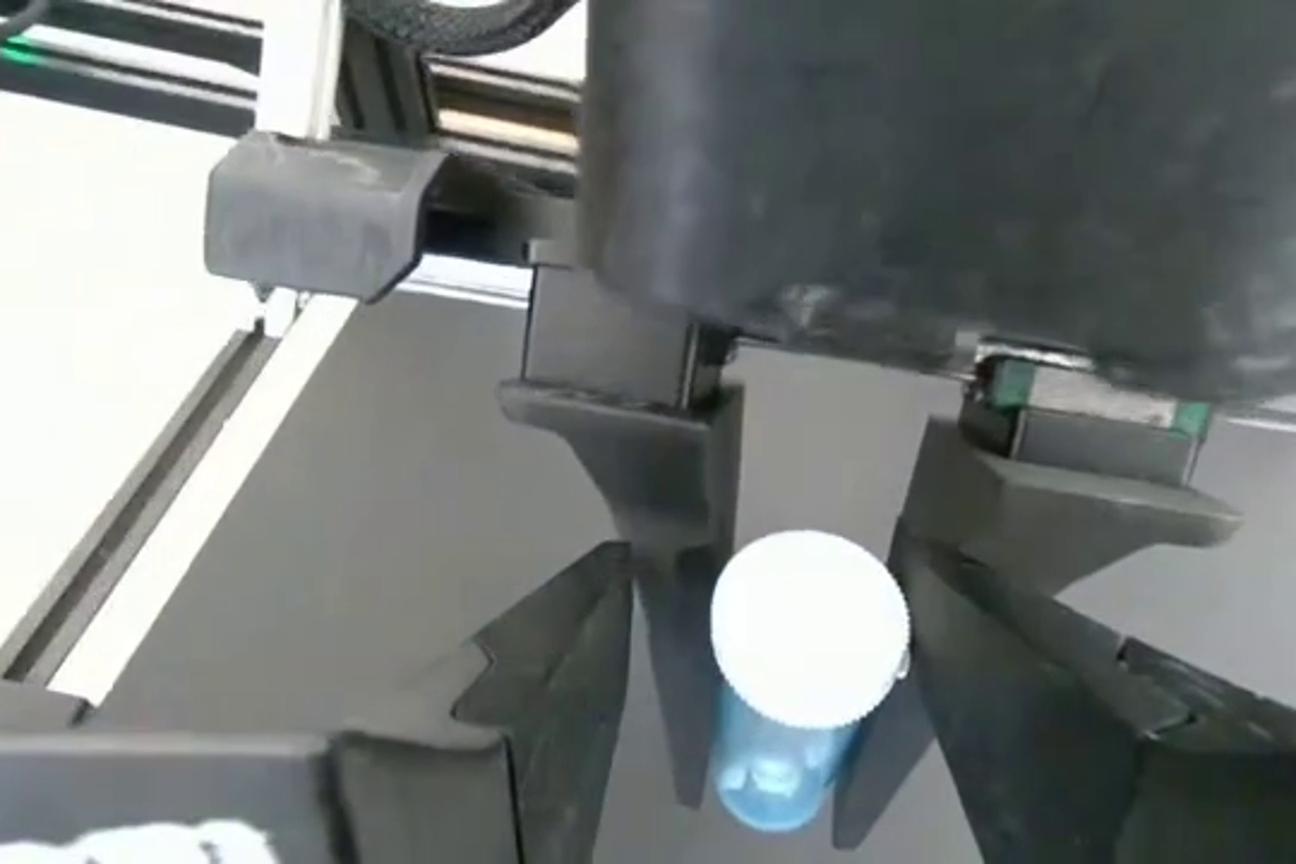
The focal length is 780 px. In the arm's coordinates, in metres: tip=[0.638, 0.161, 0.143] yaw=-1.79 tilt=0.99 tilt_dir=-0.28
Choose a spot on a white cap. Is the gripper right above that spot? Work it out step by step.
White cap: at (810, 608)
Going straight down, the gripper lands at: (767, 567)
Error right in the image ≈ 0.005 m
Error up in the image ≈ -0.007 m
Image right, in the arm's axes = (cos(yaw), sin(yaw)) = (cos(-1.79), sin(-1.79)) = (-0.217, -0.976)
Image up, in the arm's axes = (-sin(yaw), cos(yaw)) = (0.976, -0.217)
Move = error right · image right + error up · image up = 0.005 · (-0.217, -0.976) + (-0.007) · (0.976, -0.217) = (-0.008, -0.003) m
Goal = tip + move = (0.638, 0.161) + (-0.008, -0.003) = (0.630, 0.158) m
Distance to move = √((-0.008)² + (-0.003)²) = 0.009 m
Lined up (within 0.02 m)? 0.009 < 0.02, so yes
